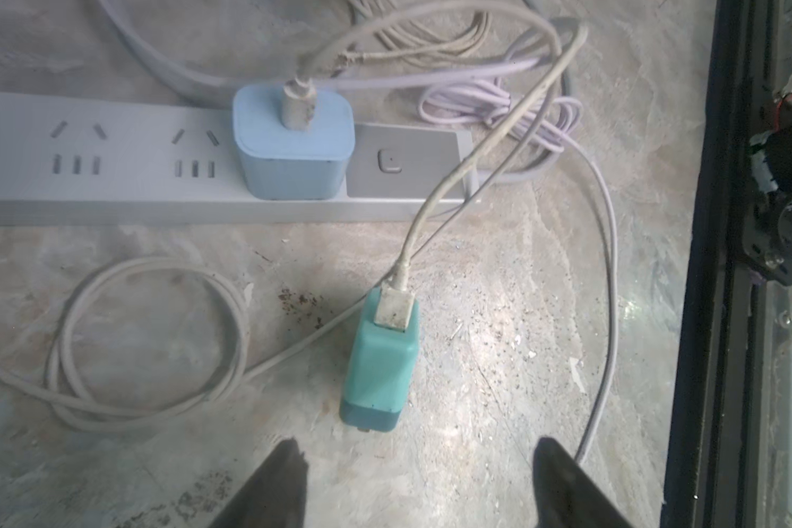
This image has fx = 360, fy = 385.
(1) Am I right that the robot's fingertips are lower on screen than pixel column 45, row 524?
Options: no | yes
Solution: no
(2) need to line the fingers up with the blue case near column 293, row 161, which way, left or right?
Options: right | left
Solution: left
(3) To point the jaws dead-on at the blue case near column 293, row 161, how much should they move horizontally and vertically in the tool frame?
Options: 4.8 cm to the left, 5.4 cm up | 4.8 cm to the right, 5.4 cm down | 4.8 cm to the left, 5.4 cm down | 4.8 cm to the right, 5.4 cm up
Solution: 4.8 cm to the left, 5.4 cm up
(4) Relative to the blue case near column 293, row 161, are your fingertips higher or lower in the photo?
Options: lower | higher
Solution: lower
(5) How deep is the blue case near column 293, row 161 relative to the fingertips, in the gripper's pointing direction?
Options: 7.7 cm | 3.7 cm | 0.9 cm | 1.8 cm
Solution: 7.7 cm
